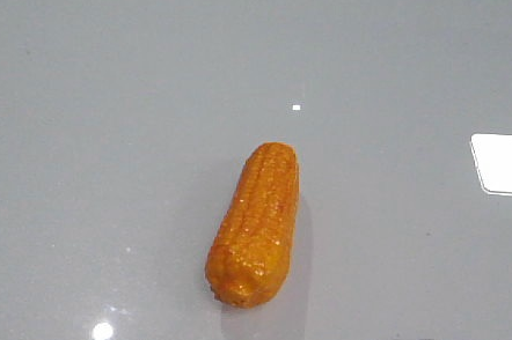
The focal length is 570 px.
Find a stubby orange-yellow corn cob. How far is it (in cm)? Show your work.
Position in the image: (247, 266)
Endpoints: (227, 212), (292, 238)
Span in pixels = sqrt((292 - 227)^2 + (238 - 212)^2) = 70 px
Actual span: about 4.1 cm
Distance from the camera = focal length * actual span / span in pixels = 570 * 4.1 / 70 = 33.4 cm
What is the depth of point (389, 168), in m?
0.424
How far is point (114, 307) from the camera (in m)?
0.339
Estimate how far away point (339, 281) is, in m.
0.356
